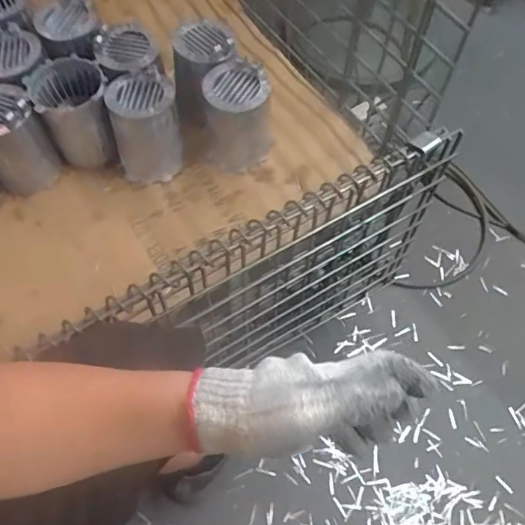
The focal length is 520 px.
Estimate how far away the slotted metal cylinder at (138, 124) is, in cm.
70.6
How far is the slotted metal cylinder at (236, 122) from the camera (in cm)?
73.1
